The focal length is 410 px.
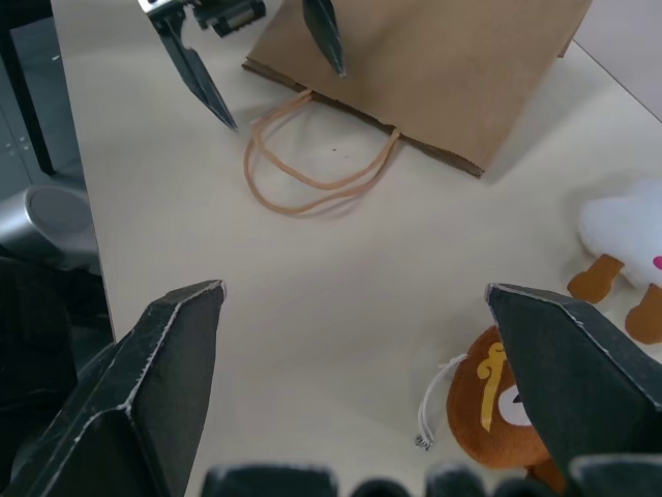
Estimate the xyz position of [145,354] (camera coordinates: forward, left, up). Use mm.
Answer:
(64, 29, -17)

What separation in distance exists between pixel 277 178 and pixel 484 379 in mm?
172

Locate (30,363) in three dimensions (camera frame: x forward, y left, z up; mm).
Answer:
(302, 220, -86)

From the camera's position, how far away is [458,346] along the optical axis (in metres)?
0.225

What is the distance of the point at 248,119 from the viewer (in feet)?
0.959

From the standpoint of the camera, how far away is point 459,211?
264 mm

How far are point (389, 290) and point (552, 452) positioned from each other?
6.42 inches

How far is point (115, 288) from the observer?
0.769ft

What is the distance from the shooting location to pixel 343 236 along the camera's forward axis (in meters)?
0.253

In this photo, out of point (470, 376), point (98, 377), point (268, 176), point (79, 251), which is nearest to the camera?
point (98, 377)

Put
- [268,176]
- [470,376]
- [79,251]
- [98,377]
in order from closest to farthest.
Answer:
[98,377]
[470,376]
[268,176]
[79,251]

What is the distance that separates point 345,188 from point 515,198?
0.369ft

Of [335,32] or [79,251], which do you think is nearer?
[335,32]

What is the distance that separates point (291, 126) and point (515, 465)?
239 mm

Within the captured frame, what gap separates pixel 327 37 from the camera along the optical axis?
0.828 ft

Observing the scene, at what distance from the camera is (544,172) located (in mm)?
278

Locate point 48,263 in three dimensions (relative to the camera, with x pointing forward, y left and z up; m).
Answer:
(0.384, 0.263, -0.014)

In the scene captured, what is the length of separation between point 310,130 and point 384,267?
11.4 centimetres

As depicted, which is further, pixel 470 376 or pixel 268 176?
pixel 268 176

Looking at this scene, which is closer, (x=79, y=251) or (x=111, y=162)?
(x=111, y=162)

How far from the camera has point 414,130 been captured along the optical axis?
0.898ft

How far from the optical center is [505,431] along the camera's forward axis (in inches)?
6.66

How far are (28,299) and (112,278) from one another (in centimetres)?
15.4
